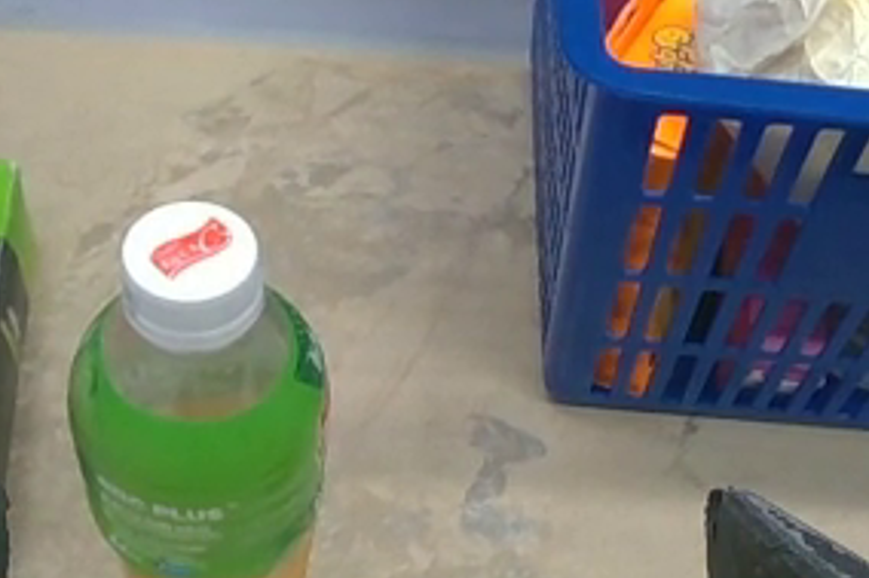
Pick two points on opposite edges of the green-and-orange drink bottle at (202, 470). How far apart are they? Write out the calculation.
Real span ≈ 5.8 cm
Edge pixels: (84, 470), (322, 470)
Apparent span = 322 − 84 = 238 px
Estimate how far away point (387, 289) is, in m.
0.538
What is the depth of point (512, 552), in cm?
46.1
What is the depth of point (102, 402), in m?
0.271
